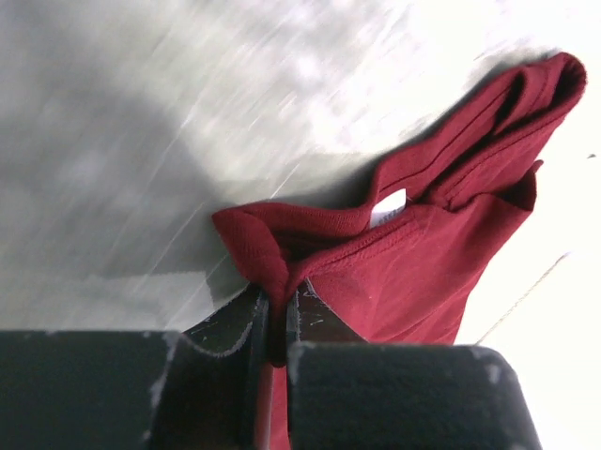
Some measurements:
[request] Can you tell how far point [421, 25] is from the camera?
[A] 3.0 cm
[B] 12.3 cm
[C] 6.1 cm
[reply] [B] 12.3 cm
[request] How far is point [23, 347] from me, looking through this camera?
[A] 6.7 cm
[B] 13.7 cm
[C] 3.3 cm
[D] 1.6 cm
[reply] [C] 3.3 cm
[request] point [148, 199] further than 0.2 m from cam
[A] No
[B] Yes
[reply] [A] No
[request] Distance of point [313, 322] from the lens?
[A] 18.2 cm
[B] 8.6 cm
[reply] [B] 8.6 cm
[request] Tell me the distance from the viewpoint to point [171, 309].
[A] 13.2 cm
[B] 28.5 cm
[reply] [A] 13.2 cm
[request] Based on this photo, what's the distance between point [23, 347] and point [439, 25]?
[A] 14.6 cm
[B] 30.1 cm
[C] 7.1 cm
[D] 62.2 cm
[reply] [A] 14.6 cm
